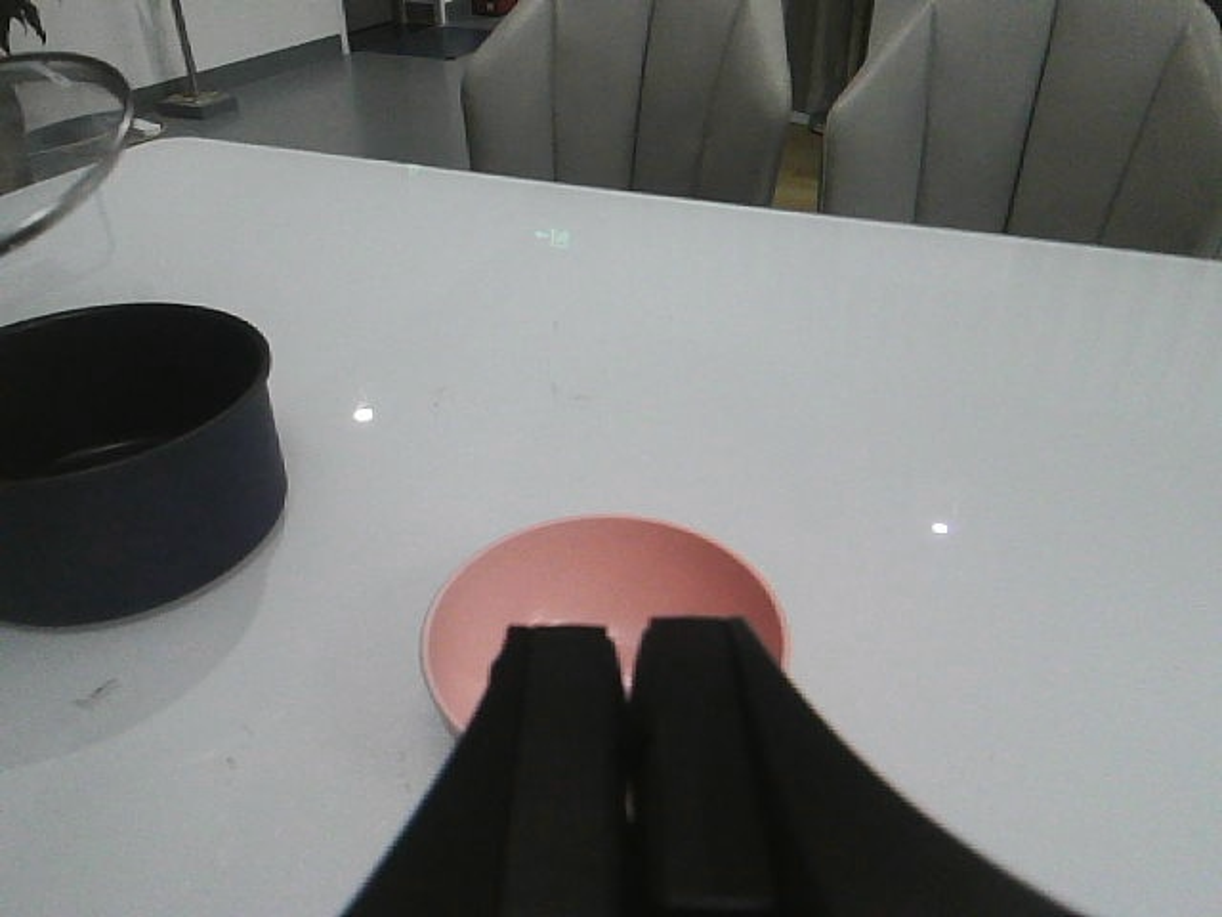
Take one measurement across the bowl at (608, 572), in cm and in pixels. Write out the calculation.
Physical span ≈ 13.3 cm
Opposite edges: (422, 643), (758, 573)
Span in pixels = √((758 − 422)² + (643 − 573)²) = 343 px
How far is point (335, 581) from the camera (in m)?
0.46
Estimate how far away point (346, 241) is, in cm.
82.8
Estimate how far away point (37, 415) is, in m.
0.50
